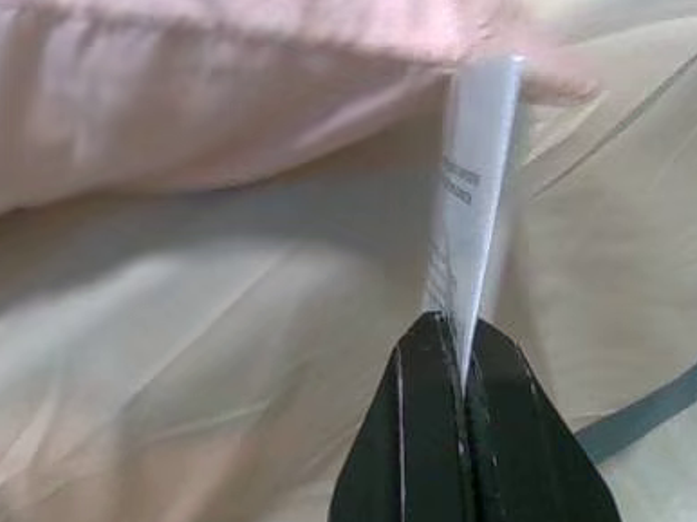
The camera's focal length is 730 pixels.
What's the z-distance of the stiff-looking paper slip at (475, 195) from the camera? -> The photo places the stiff-looking paper slip at (475, 195) at a depth of 10.1 centimeters.
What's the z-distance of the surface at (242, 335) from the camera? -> The photo places the surface at (242, 335) at a depth of 24.9 centimeters.
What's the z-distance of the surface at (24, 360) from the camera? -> The photo places the surface at (24, 360) at a depth of 25.2 centimeters.
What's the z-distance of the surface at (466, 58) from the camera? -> The photo places the surface at (466, 58) at a depth of 15.3 centimeters.
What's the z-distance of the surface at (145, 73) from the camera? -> The photo places the surface at (145, 73) at a depth of 16.2 centimeters.
